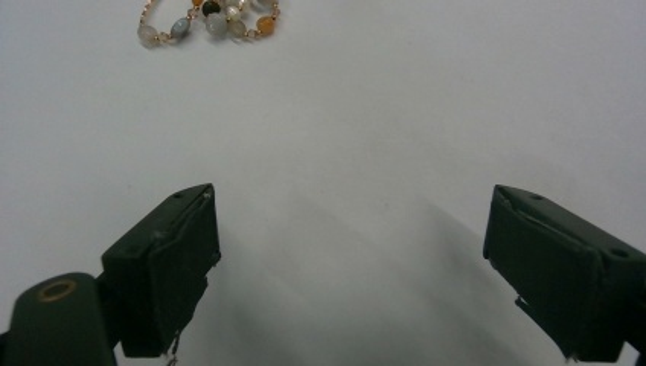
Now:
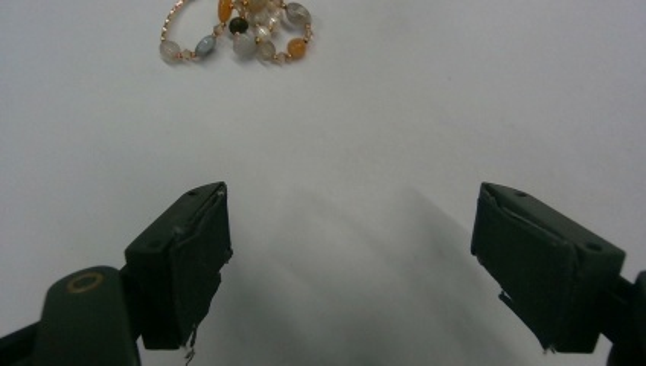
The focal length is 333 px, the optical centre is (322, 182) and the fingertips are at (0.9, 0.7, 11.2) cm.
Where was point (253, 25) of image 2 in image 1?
[225, 8]
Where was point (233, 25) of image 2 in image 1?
[206, 8]
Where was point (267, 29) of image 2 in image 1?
[237, 9]
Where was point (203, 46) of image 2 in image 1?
[177, 28]
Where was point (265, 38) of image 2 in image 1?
[236, 17]
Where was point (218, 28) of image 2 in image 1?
[192, 11]
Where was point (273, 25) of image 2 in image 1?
[242, 5]
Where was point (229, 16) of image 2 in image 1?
[202, 1]
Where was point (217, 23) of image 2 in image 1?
[190, 7]
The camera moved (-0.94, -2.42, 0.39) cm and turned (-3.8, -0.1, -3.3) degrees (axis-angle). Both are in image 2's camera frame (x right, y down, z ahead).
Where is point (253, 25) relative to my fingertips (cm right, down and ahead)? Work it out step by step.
Match in image 1: (225, 8)
Lens distortion: small
Corrected for the turn = (225, 8) rotated by (3.8, 0.1, 3.3) degrees = (233, -27)
Shift in y = -27 - 25 = -52 px
Pixels from centre = -27 - 182 = -209 px
Depth = (focal length × move down - pixels from centre × move ahead) / shift = (333 × (-2.42) - (-209) × 0.39) / (-52) = (-805.86 - (-81.51)) / (-52) = -724.35 / (-52) = 13.9 cm
Right of the camera = (x - centre x) × depth / focal length = (253 - 322) × 13.9 / 333 = -2.9 cm
Down from the camera = (y - centre y) × depth / focal length = (25 - 182) × 13.9 / 333 = -6.6 cm
From the fingertips = (right, down, depth) - fingertips = (-2.9, -6.6, 13.9) - (0.9, 0.7, 11.2) = (-3.8, -7.3, 2.7) cm
Would closing now pinch that exact spot? no
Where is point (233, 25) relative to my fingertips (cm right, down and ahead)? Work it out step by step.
Match in image 1: (206, 8)
Lens distortion: small
Corrected for the turn = (206, 8) rotated by (3.8, 0.1, 3.3) degrees = (213, -28)
Shift in y = -28 - 25 = -53 px
Pixels from centre = -28 - 182 = -210 px
Depth = (focal length × move down - pixels from centre × move ahead) / shift = (333 × (-2.42) - (-210) × 0.39) / (-53) = (-805.86 - (-81.9)) / (-53) = -723.96 / (-53) = 13.7 cm
Right of the camera = (x - centre x) × depth / focal length = (233 - 322) × 13.7 / 333 = -3.7 cm
Down from the camera = (y - centre y) × depth / focal length = (25 - 182) × 13.7 / 333 = -6.5 cm
From the fingertips = (right, down, depth) - fingertips = (-3.7, -6.5, 13.7) - (0.9, 0.7, 11.2) = (-4.6, -7.2, 2.5) cm
Would closing now pinch that exact spot? no
